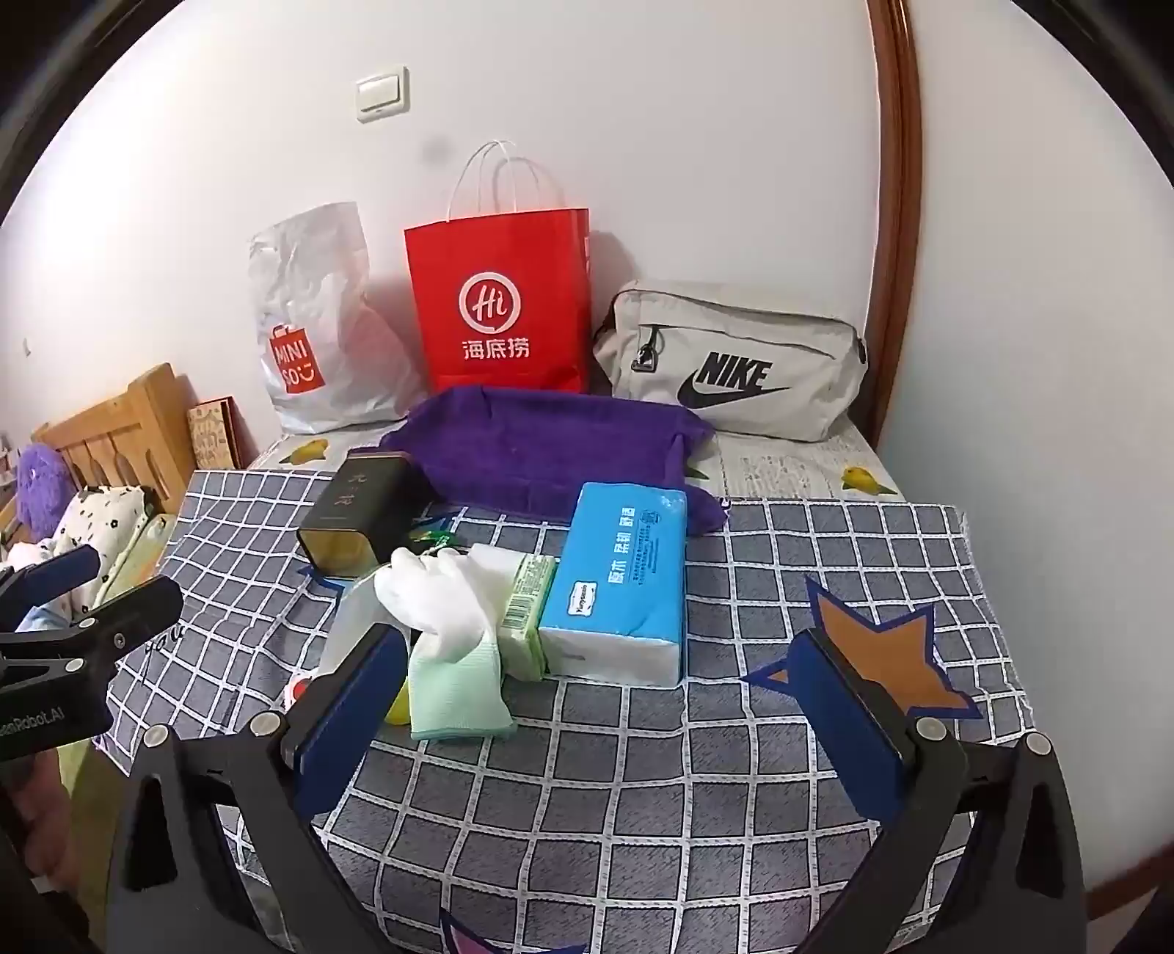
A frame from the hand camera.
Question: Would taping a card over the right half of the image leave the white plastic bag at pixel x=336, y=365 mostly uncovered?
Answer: yes

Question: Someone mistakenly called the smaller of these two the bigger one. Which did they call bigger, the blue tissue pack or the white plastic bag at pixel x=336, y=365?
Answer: the blue tissue pack

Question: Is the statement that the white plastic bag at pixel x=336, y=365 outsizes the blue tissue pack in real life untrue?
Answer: no

